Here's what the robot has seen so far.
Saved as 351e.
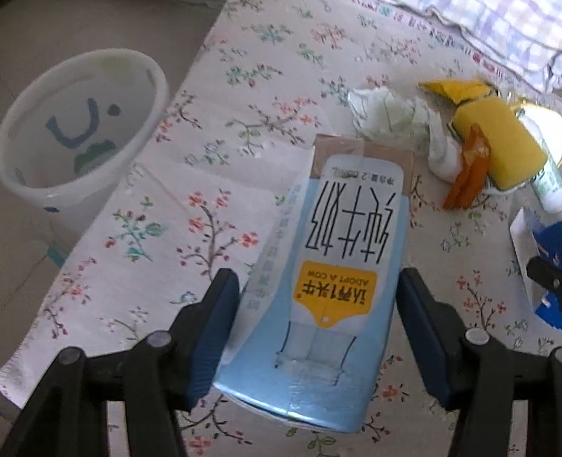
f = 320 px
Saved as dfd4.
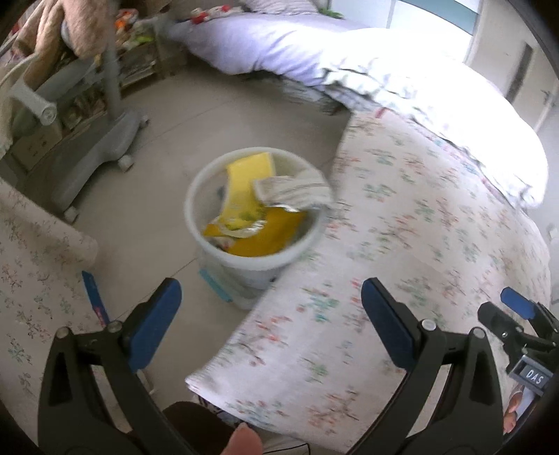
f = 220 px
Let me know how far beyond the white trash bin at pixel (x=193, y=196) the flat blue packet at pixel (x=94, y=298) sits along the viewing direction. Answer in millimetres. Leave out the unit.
143
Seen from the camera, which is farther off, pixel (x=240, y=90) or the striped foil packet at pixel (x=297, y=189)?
pixel (x=240, y=90)
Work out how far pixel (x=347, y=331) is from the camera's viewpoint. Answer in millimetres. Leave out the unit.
182
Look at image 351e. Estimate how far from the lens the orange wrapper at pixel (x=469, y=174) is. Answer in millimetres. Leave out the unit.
222
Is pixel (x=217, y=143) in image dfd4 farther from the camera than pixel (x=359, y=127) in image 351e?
yes
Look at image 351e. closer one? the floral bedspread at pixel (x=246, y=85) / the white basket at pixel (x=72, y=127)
floral bedspread
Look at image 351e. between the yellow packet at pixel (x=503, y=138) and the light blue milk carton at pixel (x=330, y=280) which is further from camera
yellow packet
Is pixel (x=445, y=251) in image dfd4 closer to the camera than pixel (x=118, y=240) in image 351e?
no
